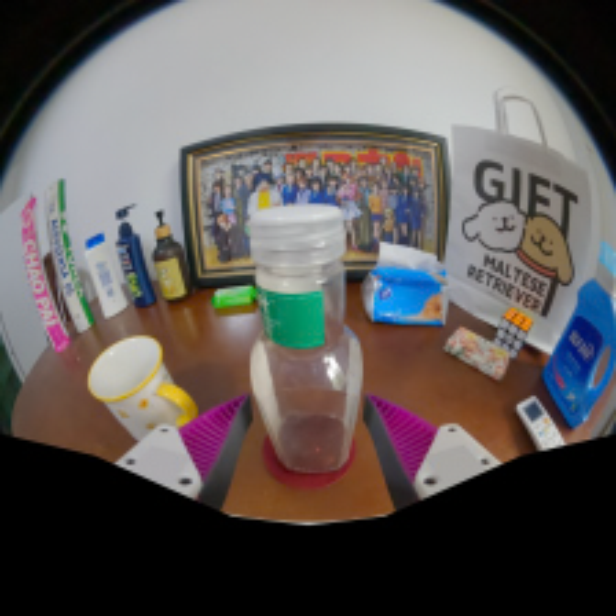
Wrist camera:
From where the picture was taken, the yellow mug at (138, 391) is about 16 centimetres away.
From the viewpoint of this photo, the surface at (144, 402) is 16 centimetres away.
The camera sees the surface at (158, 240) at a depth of 42 centimetres.
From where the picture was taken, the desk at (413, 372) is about 28 centimetres away.
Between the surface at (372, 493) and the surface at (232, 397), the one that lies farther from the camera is the surface at (232, 397).
